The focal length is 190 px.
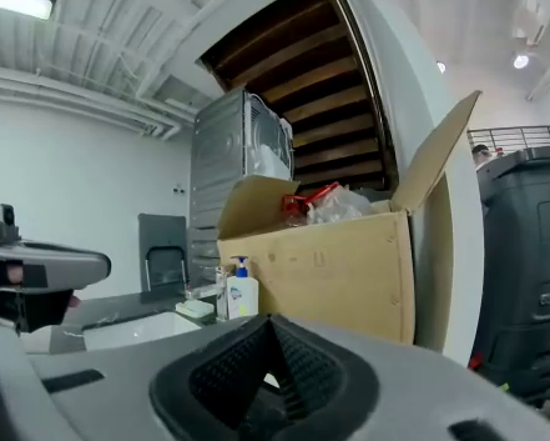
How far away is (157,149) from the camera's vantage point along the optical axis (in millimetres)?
2227

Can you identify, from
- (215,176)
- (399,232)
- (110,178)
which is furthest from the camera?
(110,178)

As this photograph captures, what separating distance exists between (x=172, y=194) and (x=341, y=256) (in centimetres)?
260.1

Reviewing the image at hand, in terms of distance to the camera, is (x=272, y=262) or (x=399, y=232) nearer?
(x=399, y=232)

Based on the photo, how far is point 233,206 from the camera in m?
0.587

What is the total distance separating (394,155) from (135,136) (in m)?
3.174

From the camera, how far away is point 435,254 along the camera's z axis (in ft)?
1.778

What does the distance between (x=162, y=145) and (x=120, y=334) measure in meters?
2.610

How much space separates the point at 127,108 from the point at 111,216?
120.3cm

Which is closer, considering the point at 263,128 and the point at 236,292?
the point at 236,292

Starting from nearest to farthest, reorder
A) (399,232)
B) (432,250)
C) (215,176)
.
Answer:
(399,232), (432,250), (215,176)

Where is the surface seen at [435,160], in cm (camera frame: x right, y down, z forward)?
(30.2, -11.2, 28.3)

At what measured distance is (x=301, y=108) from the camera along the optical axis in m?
1.674

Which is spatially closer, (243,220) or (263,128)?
(243,220)

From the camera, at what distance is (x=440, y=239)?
0.493m

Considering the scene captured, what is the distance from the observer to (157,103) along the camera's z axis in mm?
1634

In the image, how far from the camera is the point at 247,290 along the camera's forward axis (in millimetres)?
438

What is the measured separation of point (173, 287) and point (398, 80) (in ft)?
9.196

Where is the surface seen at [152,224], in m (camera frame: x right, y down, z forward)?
(-1.453, 0.043, 1.991)

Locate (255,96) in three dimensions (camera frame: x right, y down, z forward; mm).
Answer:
(-116, -745, 1010)

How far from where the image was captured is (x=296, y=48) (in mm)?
1208

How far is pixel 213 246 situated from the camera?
99.1 cm

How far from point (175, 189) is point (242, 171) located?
1.980 metres
